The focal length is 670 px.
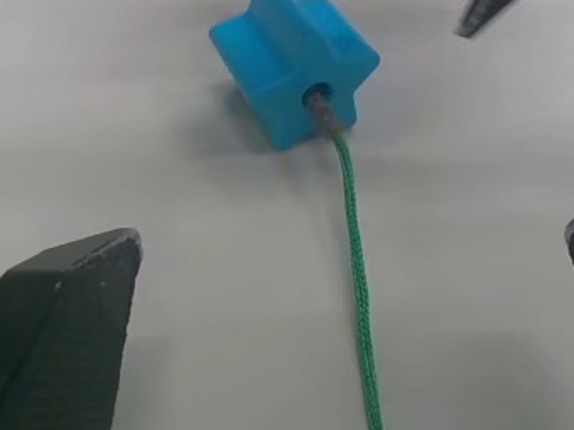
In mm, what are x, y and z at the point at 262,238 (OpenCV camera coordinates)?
(-5, 5, 146)

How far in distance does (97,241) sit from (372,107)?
0.320 ft

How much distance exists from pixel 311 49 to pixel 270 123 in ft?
0.068

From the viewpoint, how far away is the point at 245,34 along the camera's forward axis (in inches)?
6.37

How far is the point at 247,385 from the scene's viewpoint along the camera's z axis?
0.125 metres

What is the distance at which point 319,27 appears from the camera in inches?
5.91

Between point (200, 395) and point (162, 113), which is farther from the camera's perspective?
point (162, 113)

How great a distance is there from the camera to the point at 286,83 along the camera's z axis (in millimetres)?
150

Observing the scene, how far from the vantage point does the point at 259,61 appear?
15.5 cm

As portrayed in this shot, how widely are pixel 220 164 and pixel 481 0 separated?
2.77 inches

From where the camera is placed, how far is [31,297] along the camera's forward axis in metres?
0.073

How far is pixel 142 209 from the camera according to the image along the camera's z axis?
15.3 cm

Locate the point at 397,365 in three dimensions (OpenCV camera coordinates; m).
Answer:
(0.021, 0.028, 0.125)

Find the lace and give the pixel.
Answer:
(363, 322)

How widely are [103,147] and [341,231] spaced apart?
65mm

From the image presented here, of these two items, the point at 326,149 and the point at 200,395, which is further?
the point at 326,149

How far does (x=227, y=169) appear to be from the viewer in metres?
0.160
